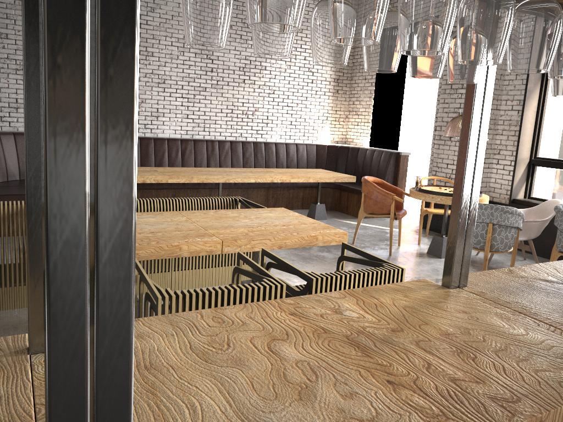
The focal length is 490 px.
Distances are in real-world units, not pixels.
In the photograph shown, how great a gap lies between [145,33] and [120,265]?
8101 millimetres

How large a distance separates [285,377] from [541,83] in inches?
271

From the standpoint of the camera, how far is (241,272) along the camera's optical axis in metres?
2.91

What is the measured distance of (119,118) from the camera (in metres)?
0.45

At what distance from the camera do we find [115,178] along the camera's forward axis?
46 centimetres

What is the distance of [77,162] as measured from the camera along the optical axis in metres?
0.44

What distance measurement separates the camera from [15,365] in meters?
0.96

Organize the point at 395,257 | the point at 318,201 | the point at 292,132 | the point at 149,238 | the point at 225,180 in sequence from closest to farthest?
the point at 149,238 < the point at 395,257 < the point at 225,180 < the point at 318,201 < the point at 292,132

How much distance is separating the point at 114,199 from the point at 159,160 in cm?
753

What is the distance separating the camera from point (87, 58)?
431 millimetres

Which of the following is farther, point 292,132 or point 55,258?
point 292,132

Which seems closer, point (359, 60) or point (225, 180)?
point (225, 180)

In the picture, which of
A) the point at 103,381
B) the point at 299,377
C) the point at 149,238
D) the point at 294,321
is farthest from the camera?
the point at 149,238

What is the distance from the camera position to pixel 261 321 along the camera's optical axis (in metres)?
1.24

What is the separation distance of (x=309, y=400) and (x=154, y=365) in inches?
12.7

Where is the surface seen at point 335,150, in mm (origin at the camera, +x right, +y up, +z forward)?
(1012, 958, 9200)

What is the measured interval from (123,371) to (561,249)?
508 centimetres

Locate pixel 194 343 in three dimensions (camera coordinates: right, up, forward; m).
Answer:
(-0.20, -0.32, 1.09)

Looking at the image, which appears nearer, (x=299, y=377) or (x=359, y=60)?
(x=299, y=377)

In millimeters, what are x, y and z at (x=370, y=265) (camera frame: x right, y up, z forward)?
(573, -415, 3126)

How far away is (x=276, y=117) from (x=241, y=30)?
1.68 meters

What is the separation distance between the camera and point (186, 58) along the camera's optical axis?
8.20 m

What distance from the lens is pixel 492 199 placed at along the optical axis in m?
7.05
